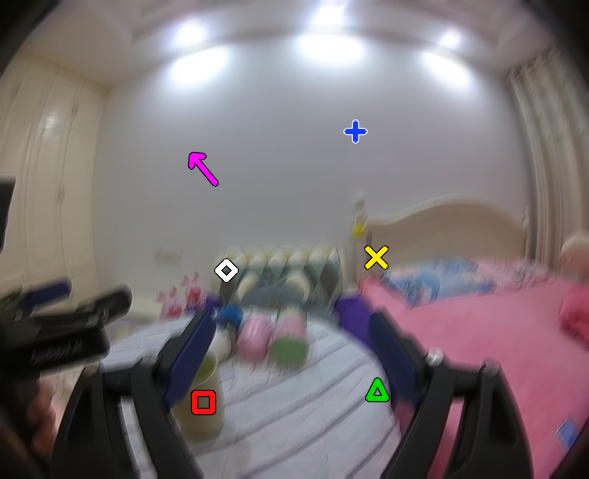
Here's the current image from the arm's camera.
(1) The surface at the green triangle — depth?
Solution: Around 0.9 feet.
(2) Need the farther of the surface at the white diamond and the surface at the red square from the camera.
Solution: The surface at the white diamond.
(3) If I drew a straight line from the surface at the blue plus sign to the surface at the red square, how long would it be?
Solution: Around 4.8 feet.
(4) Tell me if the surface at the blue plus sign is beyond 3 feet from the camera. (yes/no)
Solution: Yes.
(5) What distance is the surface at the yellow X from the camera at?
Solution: Around 4.4 feet.
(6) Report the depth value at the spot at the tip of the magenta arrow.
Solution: Around 4.4 feet.
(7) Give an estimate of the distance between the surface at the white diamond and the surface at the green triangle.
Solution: Around 3.6 feet.
